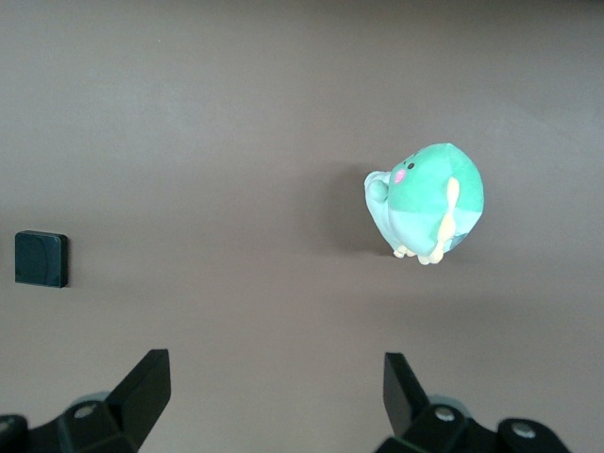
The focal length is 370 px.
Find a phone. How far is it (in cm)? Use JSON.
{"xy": [41, 258], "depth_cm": 56.2}
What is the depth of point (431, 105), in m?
0.534
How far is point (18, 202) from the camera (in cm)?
56.5
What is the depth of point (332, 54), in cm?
52.5
